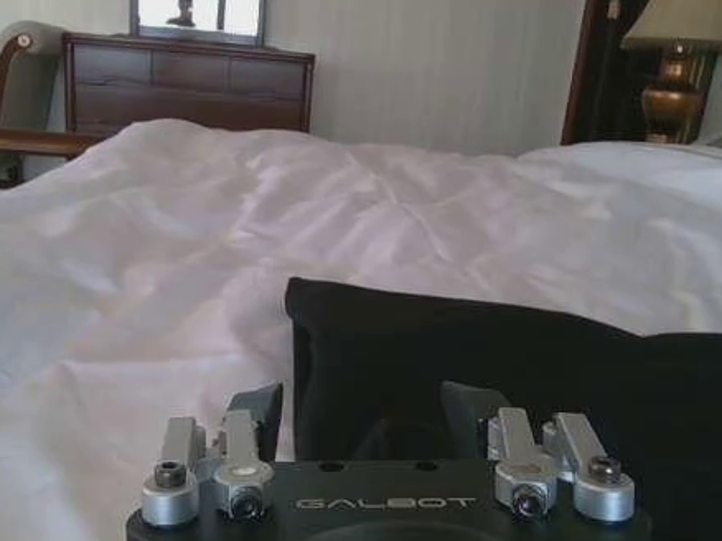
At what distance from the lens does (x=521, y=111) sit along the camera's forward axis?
382.3cm

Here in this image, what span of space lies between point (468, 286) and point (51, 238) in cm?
34.5

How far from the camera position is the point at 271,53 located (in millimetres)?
3027

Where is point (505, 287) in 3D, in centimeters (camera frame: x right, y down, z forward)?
(12.4, 1.5, 56.7)

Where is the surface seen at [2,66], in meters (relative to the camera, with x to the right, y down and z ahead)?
(-1.491, -0.847, 2.606)

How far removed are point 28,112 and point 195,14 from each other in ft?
3.245

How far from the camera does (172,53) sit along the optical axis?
116.18 inches

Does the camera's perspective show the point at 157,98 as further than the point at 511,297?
Yes

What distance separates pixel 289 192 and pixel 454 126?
3.051 meters

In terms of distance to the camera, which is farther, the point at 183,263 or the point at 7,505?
the point at 183,263

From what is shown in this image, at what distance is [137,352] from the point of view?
0.379 meters

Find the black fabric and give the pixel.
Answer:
(592, 378)

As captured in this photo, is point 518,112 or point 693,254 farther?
point 518,112

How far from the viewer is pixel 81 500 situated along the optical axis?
260mm

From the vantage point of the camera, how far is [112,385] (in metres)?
0.342

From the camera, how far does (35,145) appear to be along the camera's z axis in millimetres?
1596

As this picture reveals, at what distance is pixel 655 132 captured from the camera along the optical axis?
2641mm

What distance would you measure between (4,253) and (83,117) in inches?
111.04
